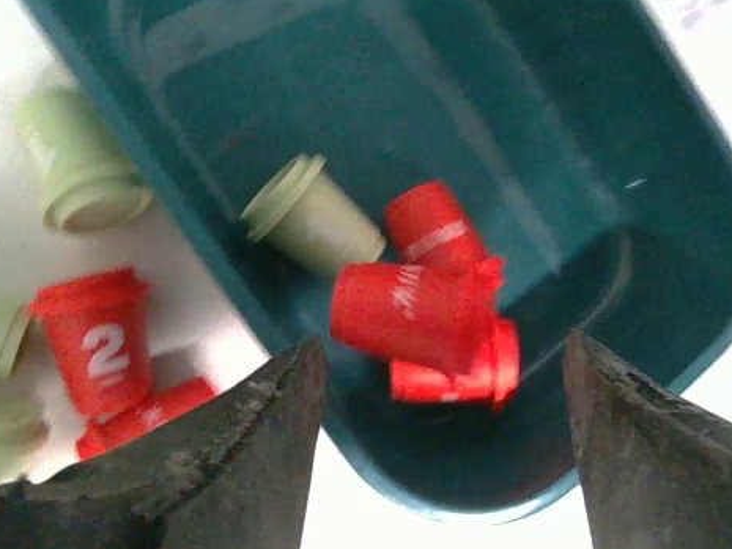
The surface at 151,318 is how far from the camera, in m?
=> 0.222m.
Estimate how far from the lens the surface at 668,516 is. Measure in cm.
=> 8.1cm.
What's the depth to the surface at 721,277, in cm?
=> 20.8cm.
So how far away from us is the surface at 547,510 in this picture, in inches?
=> 9.5in.
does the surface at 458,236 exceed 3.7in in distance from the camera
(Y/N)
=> Y.
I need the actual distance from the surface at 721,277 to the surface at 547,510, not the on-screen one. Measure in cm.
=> 11.3cm.
